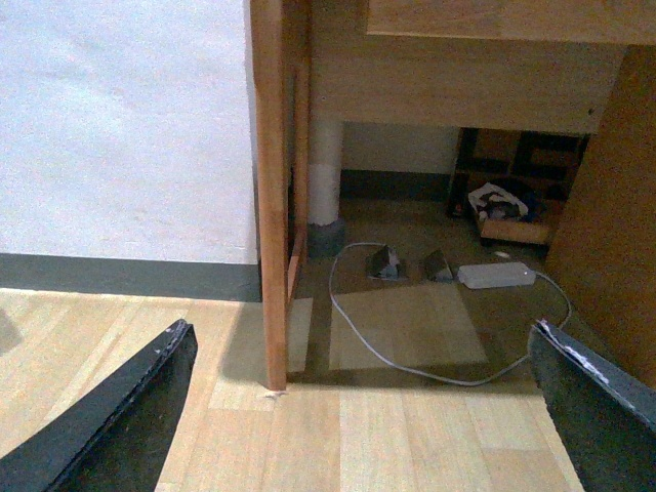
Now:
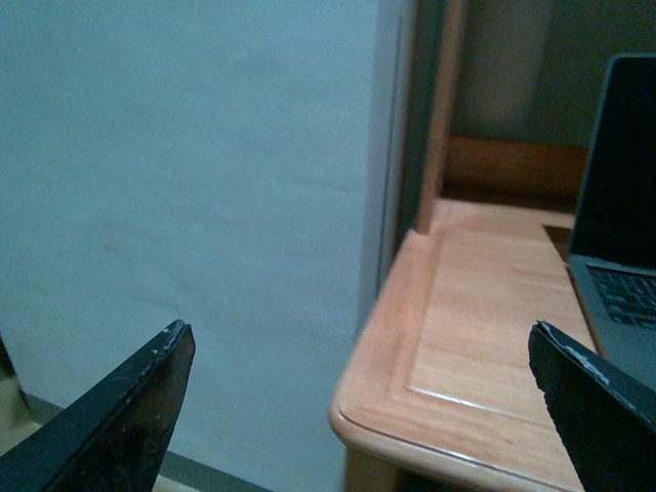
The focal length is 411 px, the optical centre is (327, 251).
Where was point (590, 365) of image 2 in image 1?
on the gripper
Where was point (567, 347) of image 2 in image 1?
on the gripper
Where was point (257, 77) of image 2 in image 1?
out of view
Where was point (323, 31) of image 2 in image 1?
out of view
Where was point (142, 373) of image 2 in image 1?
on the gripper
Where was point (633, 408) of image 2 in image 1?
on the gripper
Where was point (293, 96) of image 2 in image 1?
out of view
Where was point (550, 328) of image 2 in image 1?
on the gripper
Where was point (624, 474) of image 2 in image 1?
on the gripper
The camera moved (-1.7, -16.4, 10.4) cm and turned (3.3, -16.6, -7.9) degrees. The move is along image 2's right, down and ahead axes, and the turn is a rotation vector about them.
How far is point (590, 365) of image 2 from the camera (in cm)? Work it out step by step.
Match in image 1: it moves with the camera, so can't triangulate
Depth ~ 8.1 cm
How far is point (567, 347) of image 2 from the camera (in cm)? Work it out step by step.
Match in image 1: it moves with the camera, so can't triangulate
Depth ~ 8.7 cm
